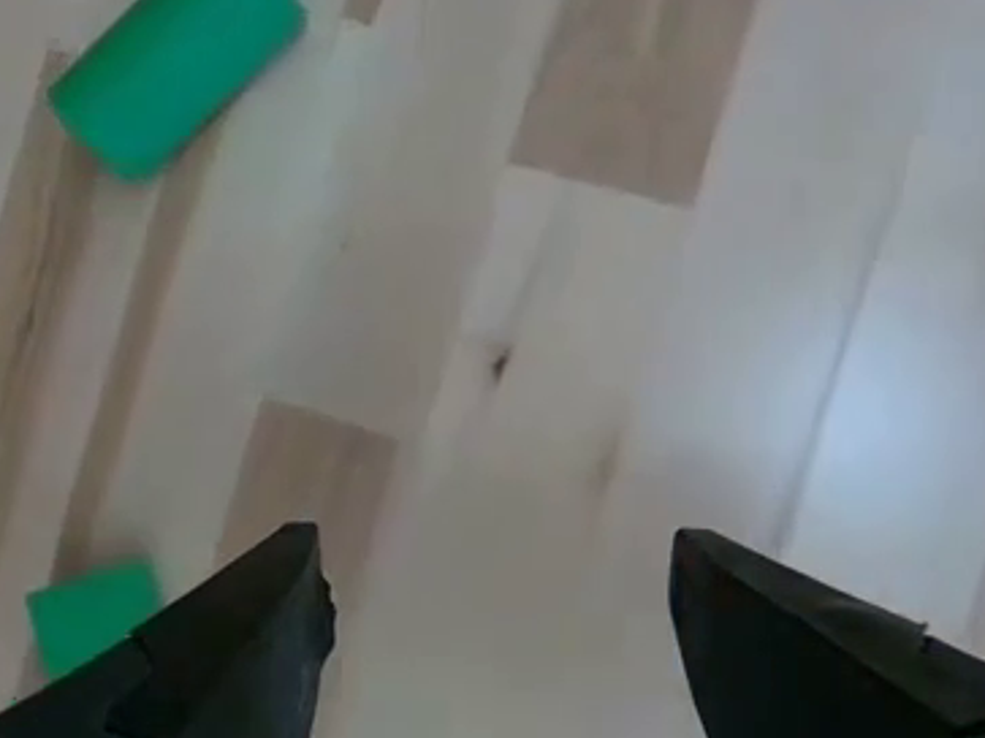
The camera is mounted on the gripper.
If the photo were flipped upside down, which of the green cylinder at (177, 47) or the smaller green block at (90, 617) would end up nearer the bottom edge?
the green cylinder
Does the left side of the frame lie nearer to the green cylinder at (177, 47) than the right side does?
yes
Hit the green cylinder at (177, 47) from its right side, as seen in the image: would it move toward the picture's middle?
no
